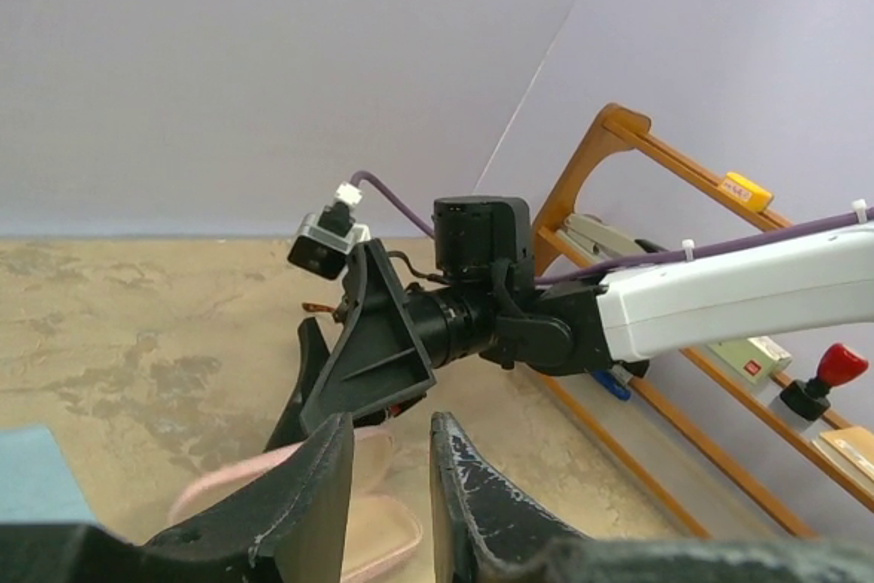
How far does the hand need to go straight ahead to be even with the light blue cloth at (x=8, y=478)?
3.3 in.
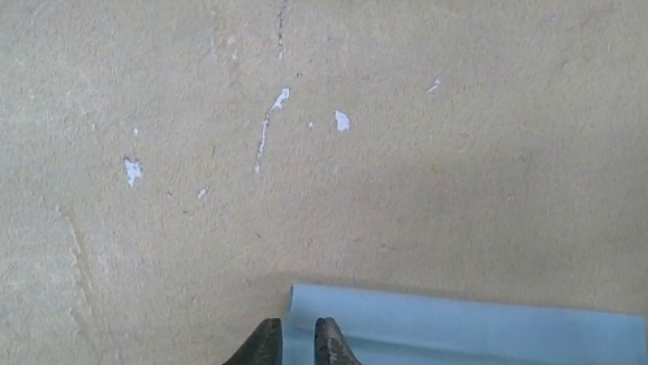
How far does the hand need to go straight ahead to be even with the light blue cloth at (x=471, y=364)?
0.4 in.
